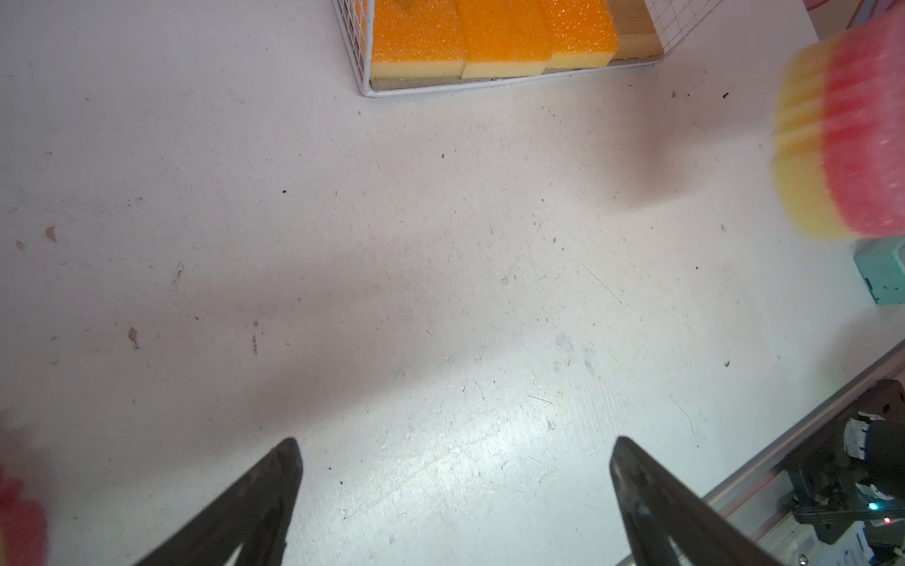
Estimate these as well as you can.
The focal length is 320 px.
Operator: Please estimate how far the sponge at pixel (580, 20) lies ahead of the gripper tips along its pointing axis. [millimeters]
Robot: 247
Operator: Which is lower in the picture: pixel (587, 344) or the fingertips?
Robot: the fingertips
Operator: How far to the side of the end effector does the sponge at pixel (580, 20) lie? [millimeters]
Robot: right 103
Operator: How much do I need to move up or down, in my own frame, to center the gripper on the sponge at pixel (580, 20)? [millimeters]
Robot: up 146
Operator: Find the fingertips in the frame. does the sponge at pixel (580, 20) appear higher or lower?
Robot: higher
